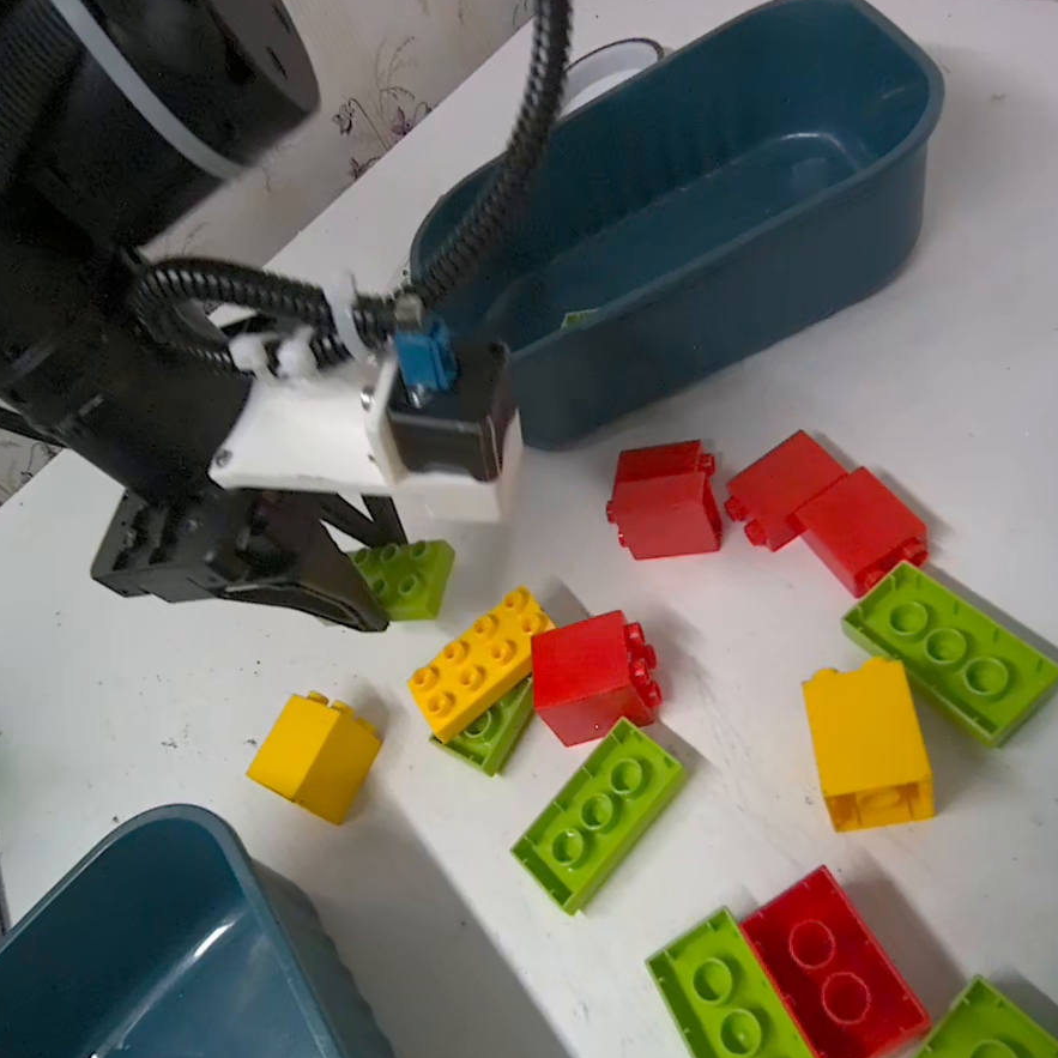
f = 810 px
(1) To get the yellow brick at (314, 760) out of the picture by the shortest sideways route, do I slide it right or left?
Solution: Left.
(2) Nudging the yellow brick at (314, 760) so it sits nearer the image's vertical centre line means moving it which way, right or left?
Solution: Right.
